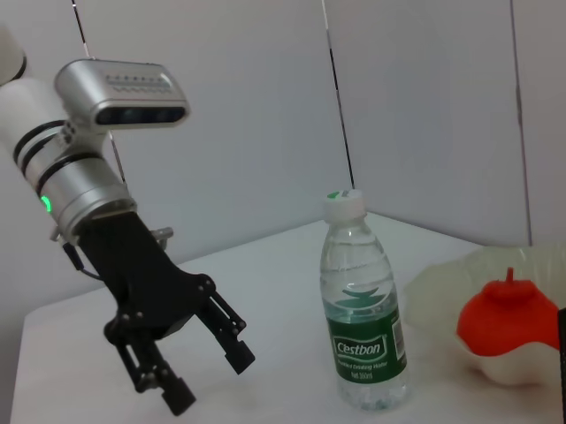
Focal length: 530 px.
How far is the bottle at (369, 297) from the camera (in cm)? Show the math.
Actual size ≈ 5.9 cm
Opposite edges: (324, 306), (396, 293)
Apparent size = √((396 − 324)² + (306 − 293)²) = 73 px
Distance = focal length × actual size ÷ apparent size = 530 × 5.9 ÷ 73 = 42.8 cm
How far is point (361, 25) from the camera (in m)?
0.872
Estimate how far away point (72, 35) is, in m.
0.803
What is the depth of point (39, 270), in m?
0.843
